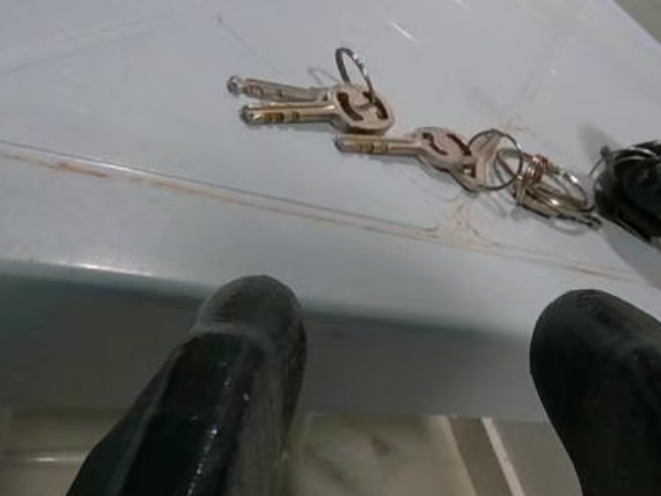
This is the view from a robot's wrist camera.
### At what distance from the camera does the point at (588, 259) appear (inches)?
8.9

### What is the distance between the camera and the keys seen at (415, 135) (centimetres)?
21.9

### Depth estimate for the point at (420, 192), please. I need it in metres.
0.203

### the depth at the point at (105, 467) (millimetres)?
62

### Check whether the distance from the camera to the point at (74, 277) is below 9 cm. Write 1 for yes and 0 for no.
0

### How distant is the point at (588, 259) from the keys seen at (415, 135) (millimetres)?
75

